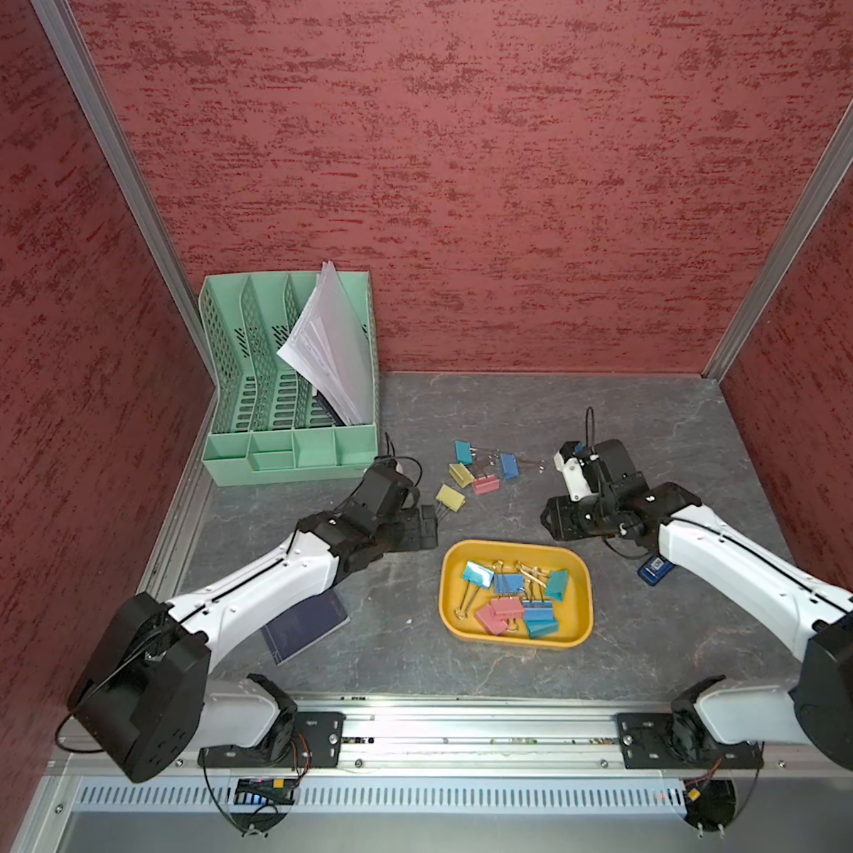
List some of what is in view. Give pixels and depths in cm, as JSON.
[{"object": "yellow binder clip in pile", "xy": [458, 473], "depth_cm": 104.0}, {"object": "green plastic file organizer", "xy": [291, 354], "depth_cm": 89.8}, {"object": "white paper stack", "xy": [331, 346], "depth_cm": 96.1}]
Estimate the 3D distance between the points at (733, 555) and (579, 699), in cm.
41.5
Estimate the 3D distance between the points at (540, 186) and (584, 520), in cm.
58.4
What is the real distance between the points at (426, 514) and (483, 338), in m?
0.54
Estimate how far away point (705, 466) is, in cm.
107.2
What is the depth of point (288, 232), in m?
0.98
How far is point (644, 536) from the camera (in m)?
0.61
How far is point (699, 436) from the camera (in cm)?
113.0
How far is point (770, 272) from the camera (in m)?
1.02
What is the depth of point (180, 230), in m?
0.98
